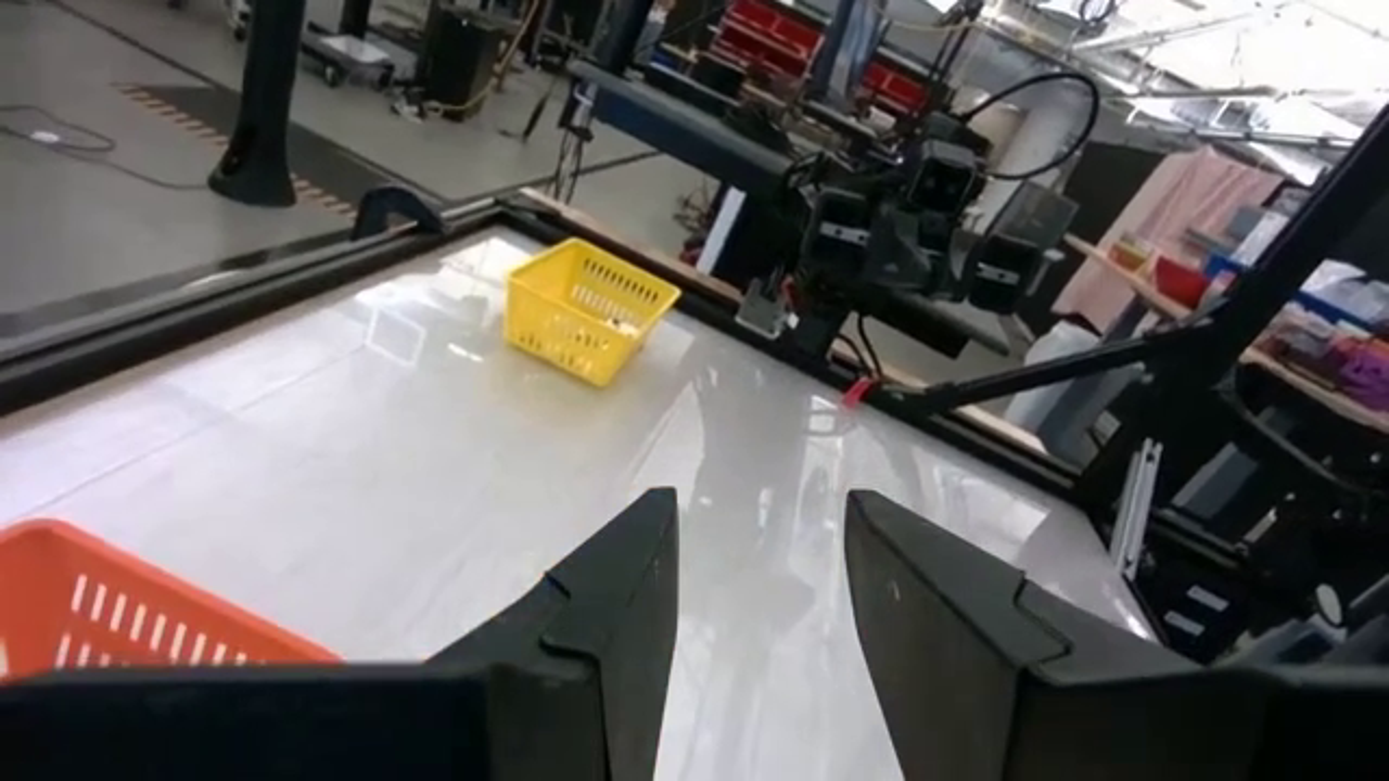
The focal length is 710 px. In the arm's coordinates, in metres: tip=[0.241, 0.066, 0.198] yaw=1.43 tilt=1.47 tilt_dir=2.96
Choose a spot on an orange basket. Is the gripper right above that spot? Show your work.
Orange basket: at (98, 610)
Spot straight below the gripper: below the picture
Offset right in the picture ≈ -0.151 m
Offset up in the picture ≈ 0.079 m
Picture right, in the arm's axes = (cos(yaw), sin(yaw)) = (cos(1.43), sin(1.43)) = (0.140, 0.990)
Picture up, in the arm's axes = (-sin(yaw), cos(yaw)) = (-0.990, 0.140)
Move = offset right × picture right + offset up × picture up = -0.151 × (0.140, 0.990) + 0.079 × (-0.990, 0.140) = (-0.099, -0.138) m
Goal = tip + move = (0.241, 0.066) + (-0.099, -0.138) = (0.142, -0.072) m
Length of the move = √((-0.099)² + (-0.138)²) = 0.170 m
Lined up (within 0.02 m)? 0.170 ≥ 0.02, so no
